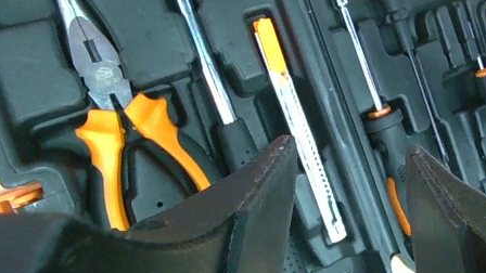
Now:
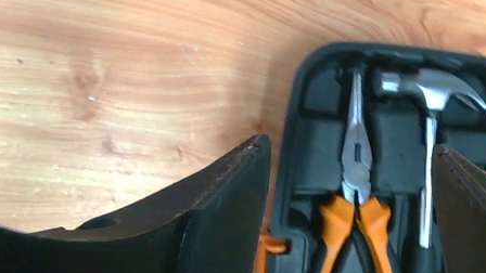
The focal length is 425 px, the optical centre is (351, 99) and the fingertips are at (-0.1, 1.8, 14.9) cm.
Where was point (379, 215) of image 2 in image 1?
[151, 109]
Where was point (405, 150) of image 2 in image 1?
[150, 25]
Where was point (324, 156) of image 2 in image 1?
[42, 69]
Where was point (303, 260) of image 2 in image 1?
[67, 197]
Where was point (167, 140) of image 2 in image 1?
out of view
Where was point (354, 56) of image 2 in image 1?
out of view
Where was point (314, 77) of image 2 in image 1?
out of view
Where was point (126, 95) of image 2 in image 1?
out of view
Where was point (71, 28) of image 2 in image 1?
out of view
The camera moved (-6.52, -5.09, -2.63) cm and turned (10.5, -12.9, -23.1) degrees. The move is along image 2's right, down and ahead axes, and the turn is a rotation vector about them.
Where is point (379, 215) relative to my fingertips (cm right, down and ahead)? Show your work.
In image 1: (151, 109)
Lens distortion: small
Corrected for the turn = (151, 109) rotated by (-10.5, 12.9, 23.1) degrees = (252, 126)
Parallax in x = 252 - 379 = -127 px
Pixels from centre = 252 - 351 = -99 px
Depth = (focal length × move right - pixels from centre × move ahead) / parallax = (425 × (-6.52) - (-99) × (-2.63)) / (-127) = (-2771 - 260.37) / (-127) = -3031.37 / (-127) = 23.9 cm
Right of the camera = (x - centre x) × depth / focal length = (379 - 351) × 23.9 / 425 = 1.6 cm
Down from the camera = (y - centre y) × depth / focal length = (215 - 99) × 23.9 / 425 = 6.5 cm
From the fingertips = (right, down, depth) - fingertips = (1.6, 6.5, 23.9) - (-0.1, 1.8, 14.9) = (1.7, 4.7, 9.0) cm
Would the fingertips close on that exact spot? no
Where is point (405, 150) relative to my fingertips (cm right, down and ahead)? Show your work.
In image 1: (150, 25)
Lens distortion: small
Corrected for the turn = (150, 25) rotated by (-10.5, 12.9, 23.1) degrees = (284, 56)
Parallax in x = 284 - 405 = -121 px
Pixels from centre = 284 - 351 = -67 px
Depth = (focal length × move right - pixels from centre × move ahead) / parallax = (425 × (-6.52) - (-67) × (-2.63)) / (-121) = (-2771 - 176.21) / (-121) = -2947.21 / (-121) = 24.4 cm
Right of the camera = (x - centre x) × depth / focal length = (405 - 351) × 24.4 / 425 = 3.1 cm
Down from the camera = (y - centre y) × depth / focal length = (150 - 99) × 24.4 / 425 = 2.9 cm
From the fingertips = (right, down, depth) - fingertips = (3.1, 2.9, 24.4) - (-0.1, 1.8, 14.9) = (3.2, 1.1, 9.5) cm
Would the fingertips close on that exact spot? no
